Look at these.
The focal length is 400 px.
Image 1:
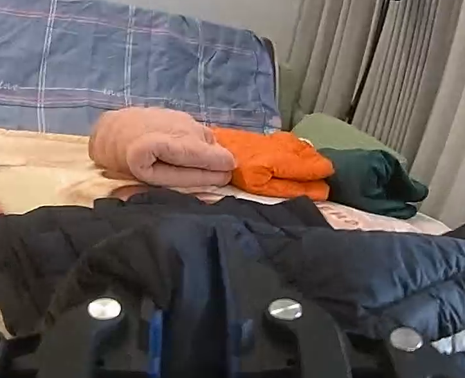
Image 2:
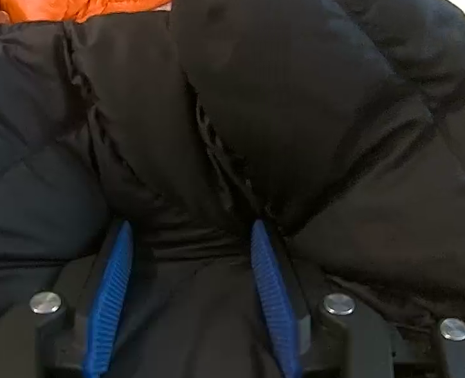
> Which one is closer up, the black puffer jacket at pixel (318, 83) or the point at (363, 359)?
the point at (363, 359)
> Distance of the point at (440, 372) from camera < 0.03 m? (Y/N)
N
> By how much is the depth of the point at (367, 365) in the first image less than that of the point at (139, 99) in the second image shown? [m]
0.03 m
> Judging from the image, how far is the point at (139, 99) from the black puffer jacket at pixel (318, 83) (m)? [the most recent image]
~0.05 m
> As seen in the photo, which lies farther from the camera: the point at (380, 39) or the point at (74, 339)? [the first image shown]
the point at (380, 39)
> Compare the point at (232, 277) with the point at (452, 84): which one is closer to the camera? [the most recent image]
the point at (452, 84)
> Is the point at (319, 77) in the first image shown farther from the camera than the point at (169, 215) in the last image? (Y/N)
Y
